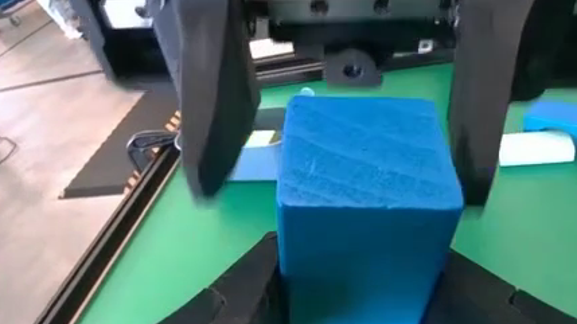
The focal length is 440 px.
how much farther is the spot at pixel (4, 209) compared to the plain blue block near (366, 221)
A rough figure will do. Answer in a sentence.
The spot at pixel (4, 209) is more remote from the camera than the plain blue block near (366, 221) by 233 centimeters.
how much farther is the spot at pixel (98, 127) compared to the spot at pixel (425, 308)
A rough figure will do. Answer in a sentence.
The spot at pixel (98, 127) is more remote from the camera than the spot at pixel (425, 308) by 270 centimeters.
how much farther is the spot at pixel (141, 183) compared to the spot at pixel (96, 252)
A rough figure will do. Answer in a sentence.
The spot at pixel (141, 183) is more remote from the camera than the spot at pixel (96, 252) by 7 centimeters.
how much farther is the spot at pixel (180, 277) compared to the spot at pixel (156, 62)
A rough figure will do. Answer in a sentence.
The spot at pixel (180, 277) is more remote from the camera than the spot at pixel (156, 62) by 24 centimeters.
